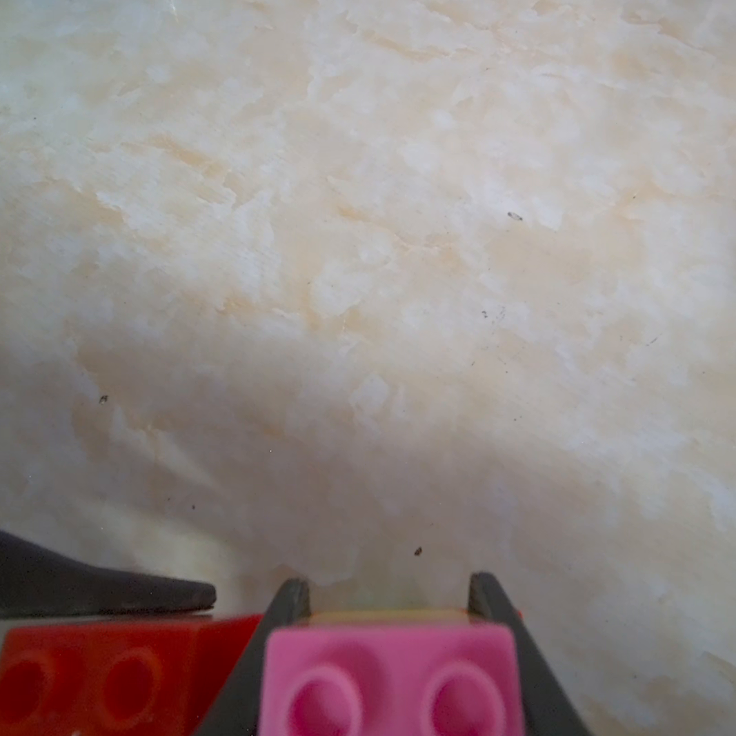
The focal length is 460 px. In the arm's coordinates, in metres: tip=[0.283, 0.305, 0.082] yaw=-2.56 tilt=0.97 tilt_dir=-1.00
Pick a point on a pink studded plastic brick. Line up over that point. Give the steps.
Pink studded plastic brick: at (391, 697)
Spot straight below the gripper: (393, 606)
Gap right in the image: about 0.000 m
Gap up in the image: about -0.009 m
Image right, in the arm's axes = (cos(yaw), sin(yaw)) = (cos(-2.56), sin(-2.56)) = (-0.836, -0.549)
Image up, in the arm's axes = (-sin(yaw), cos(yaw)) = (0.549, -0.836)
Move = gap right * image right + gap up * image up = 0.000 * (-0.836, -0.549) + (-0.009) * (0.549, -0.836) = (-0.005, 0.008) m
New position = tip + move = (0.283, 0.305) + (-0.005, 0.008) = (0.278, 0.313) m
Distance to move = sqrt((-0.005)^2 + 0.008^2) = 0.009 m
Already lined up (within 0.02 m)? 0.009 < 0.02, so yes
